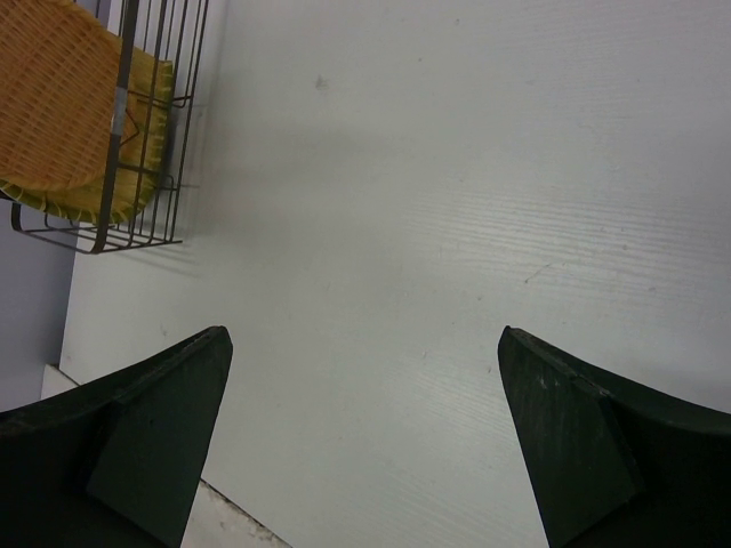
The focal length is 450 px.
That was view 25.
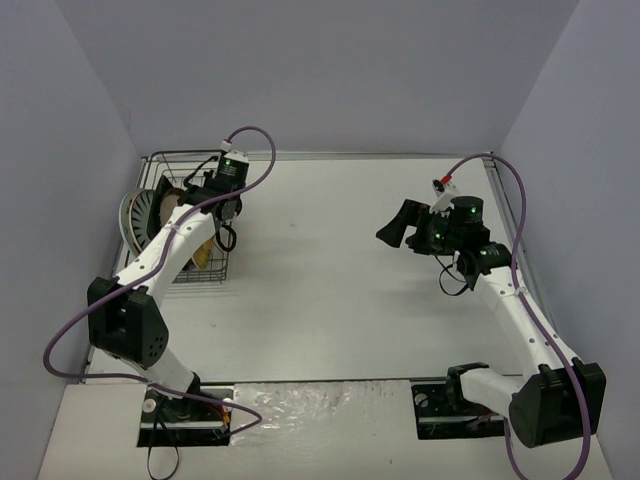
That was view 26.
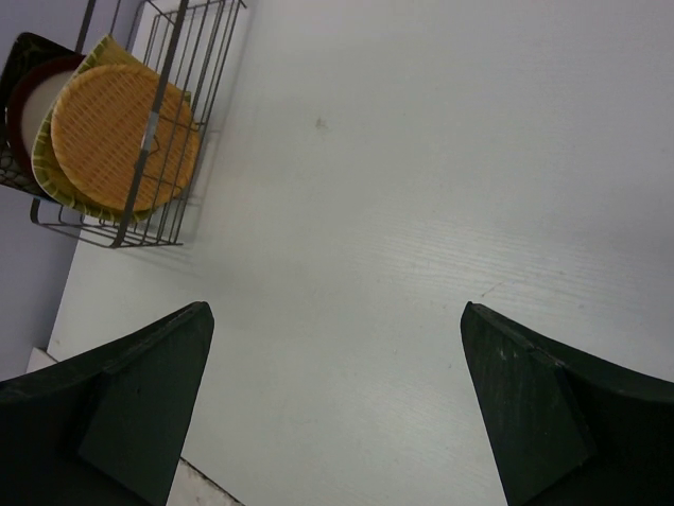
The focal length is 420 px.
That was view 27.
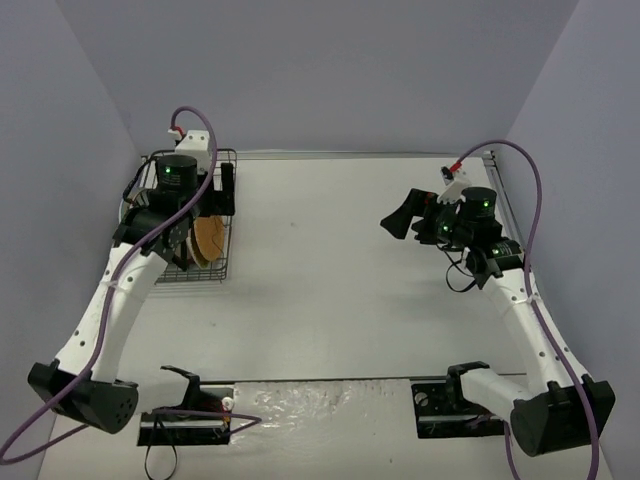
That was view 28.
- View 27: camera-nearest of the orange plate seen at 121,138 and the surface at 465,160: The surface at 465,160.
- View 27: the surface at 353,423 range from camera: 40 centimetres.
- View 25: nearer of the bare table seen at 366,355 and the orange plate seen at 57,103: The bare table.
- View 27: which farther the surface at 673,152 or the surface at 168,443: The surface at 673,152.
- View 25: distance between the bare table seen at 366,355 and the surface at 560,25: 28 centimetres.
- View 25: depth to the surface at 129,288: 62 centimetres.
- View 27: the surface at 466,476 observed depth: 34 centimetres.
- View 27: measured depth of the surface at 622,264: 31 centimetres.
